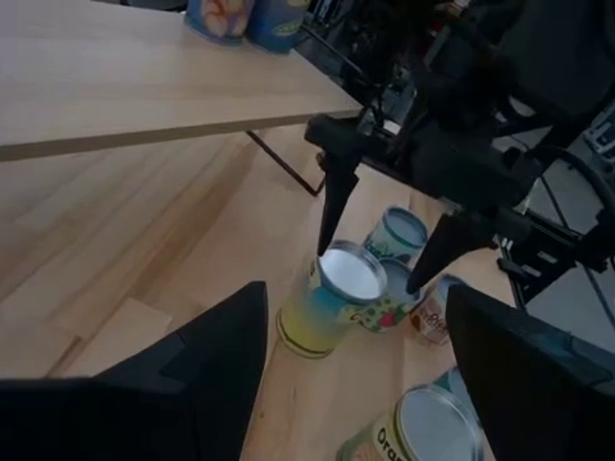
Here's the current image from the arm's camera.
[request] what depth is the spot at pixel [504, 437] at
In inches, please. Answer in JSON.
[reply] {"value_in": 3.1}
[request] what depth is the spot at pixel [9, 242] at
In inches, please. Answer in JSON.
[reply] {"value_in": 14.0}
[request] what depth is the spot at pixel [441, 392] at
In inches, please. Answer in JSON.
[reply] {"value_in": 11.9}
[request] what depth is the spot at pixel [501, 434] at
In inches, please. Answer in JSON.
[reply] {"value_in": 3.1}
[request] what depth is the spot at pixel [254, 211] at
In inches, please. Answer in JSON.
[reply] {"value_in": 20.4}
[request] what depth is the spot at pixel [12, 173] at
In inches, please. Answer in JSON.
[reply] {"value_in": 16.0}
